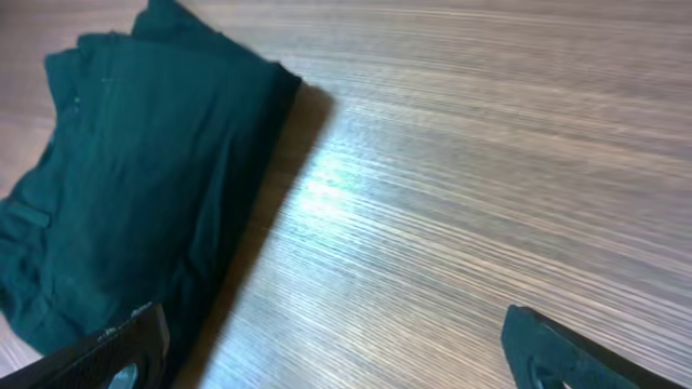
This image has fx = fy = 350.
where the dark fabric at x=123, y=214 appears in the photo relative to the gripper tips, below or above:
Above
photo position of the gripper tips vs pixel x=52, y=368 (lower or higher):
Higher
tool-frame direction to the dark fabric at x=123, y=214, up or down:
Down
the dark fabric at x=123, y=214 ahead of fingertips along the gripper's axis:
0.134m
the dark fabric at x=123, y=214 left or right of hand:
Left
